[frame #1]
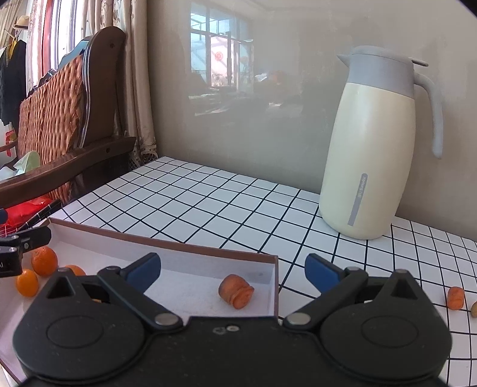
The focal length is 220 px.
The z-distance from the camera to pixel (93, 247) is 252 millimeters.
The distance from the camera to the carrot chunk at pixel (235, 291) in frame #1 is 202 millimeters.
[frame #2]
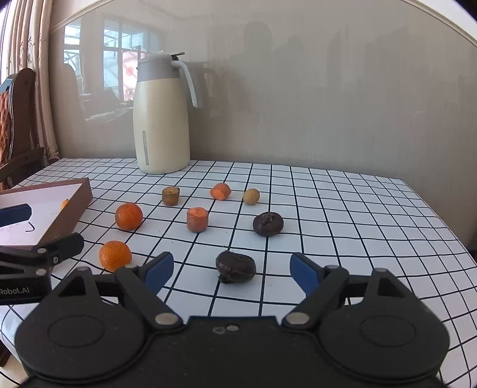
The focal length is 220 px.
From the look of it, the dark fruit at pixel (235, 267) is 213 millimeters from the camera.
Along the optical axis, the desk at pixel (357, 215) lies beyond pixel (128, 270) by 261 millimeters.
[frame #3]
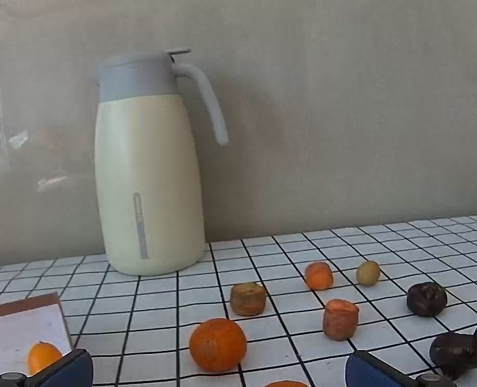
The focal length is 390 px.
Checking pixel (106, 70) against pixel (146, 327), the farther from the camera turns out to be pixel (106, 70).
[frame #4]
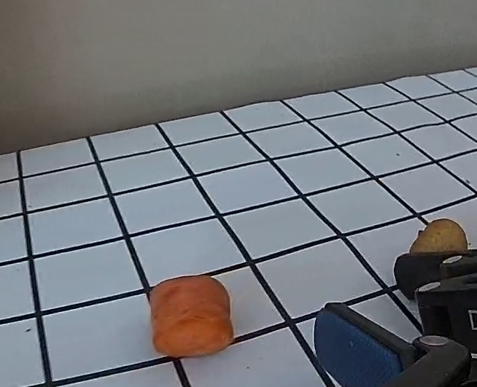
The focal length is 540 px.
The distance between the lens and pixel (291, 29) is 402 millimeters.
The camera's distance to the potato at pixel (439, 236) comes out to 227 millimeters.
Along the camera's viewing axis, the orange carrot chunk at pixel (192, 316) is 184 millimeters out.
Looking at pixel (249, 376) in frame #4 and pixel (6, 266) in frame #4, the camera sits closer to pixel (249, 376) in frame #4.
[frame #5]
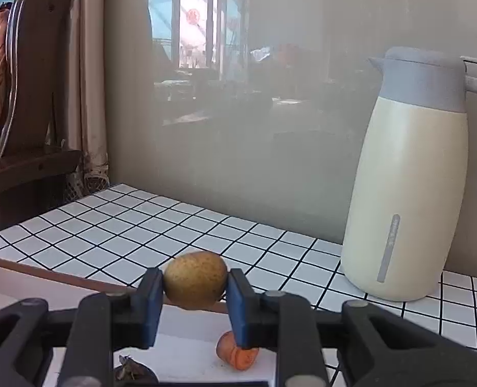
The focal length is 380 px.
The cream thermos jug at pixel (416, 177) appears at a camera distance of 357 millimeters.
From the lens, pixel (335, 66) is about 499 millimeters away.
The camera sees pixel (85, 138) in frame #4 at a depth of 349 millimeters.
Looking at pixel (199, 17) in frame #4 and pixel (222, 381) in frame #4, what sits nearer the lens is pixel (222, 381) in frame #4.
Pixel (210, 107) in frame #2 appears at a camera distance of 532 millimeters.
